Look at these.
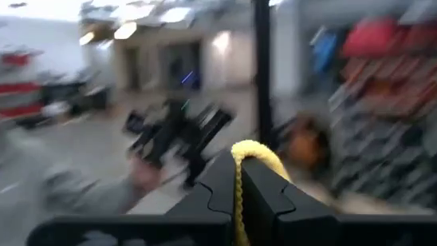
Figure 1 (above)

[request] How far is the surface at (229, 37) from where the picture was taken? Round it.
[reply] About 3.9 meters
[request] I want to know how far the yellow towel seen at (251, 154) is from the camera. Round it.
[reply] About 0.1 meters
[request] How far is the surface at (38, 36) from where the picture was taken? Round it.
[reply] About 3.9 meters
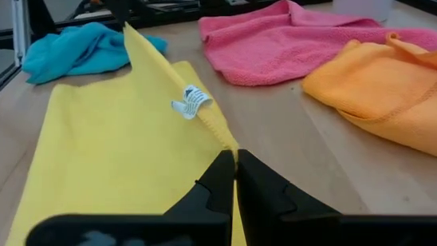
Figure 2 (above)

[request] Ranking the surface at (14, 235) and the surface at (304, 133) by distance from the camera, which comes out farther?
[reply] The surface at (304, 133)
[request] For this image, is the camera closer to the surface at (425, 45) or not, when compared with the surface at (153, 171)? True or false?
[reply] False
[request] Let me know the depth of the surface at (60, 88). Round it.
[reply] About 0.3 meters
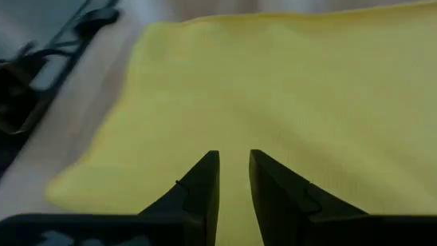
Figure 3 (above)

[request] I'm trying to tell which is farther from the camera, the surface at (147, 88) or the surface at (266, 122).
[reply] The surface at (147, 88)
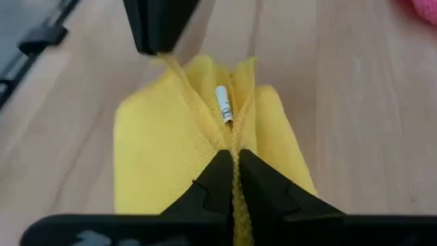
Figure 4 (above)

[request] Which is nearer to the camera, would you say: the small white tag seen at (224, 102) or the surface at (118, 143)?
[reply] The small white tag seen at (224, 102)
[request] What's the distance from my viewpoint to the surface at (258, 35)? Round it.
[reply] About 0.2 meters
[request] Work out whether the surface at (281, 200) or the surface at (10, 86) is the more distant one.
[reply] The surface at (10, 86)
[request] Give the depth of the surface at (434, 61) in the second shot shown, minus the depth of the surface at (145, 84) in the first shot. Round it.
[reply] -3.9 meters
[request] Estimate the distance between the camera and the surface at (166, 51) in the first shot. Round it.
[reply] About 4.0 meters
